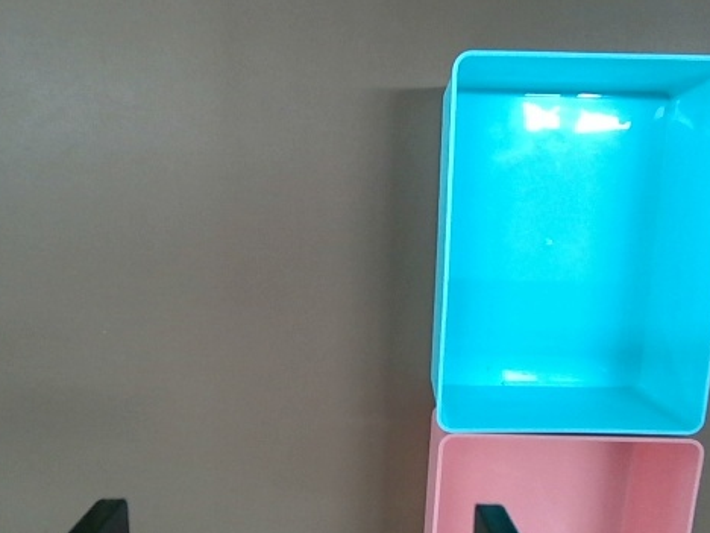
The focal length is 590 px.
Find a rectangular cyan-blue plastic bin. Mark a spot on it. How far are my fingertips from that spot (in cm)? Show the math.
Where the fingertips would meet: pixel (306, 516), depth ≈ 16.4 cm
Rectangular cyan-blue plastic bin: pixel (592, 164), depth ≈ 57.4 cm
Forward = object depth - fingertip depth = 57.4 - 16.4 = 41.0 cm
Right of the fingertips ≈ 25.4 cm
Down from the fingertips ≈ -19.5 cm
Straight-line distance = sqrt(forward^2 + right^2 + down^2) = sqrt(41.0^2 + 25.4^2 + (-19.5)^2) = 52.0 cm
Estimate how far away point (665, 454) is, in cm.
56.6
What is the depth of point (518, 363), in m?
0.61
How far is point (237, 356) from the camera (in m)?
0.61
